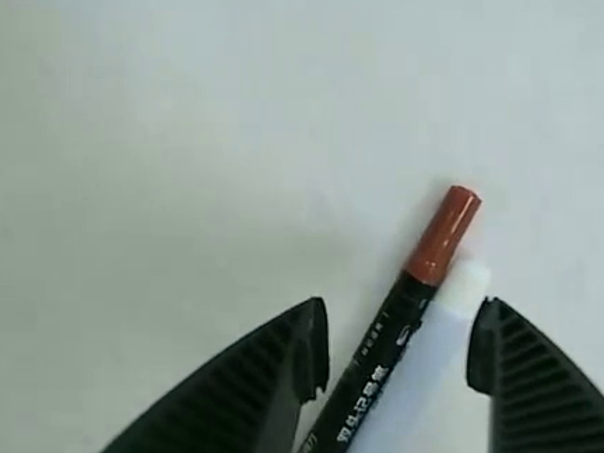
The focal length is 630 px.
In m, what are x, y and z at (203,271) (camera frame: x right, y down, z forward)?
(-0.027, 0.012, 0.176)

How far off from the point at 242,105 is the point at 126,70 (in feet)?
0.105

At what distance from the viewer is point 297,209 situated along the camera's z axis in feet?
0.556

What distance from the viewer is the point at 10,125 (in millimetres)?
178

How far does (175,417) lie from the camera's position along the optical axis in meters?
0.099

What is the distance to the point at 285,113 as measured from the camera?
6.53 inches

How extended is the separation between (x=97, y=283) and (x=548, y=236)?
4.88 inches

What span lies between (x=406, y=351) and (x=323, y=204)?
0.044m

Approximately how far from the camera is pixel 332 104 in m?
0.164

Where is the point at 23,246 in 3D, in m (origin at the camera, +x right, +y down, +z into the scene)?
(-0.078, 0.006, 0.184)

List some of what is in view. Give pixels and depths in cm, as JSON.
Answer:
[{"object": "white stick", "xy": [421, 387], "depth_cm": 16.7}]

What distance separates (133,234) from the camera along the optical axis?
0.178m

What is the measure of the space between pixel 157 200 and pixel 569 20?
116mm

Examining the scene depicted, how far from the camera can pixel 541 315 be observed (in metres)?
0.166

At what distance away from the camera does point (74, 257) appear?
182 millimetres
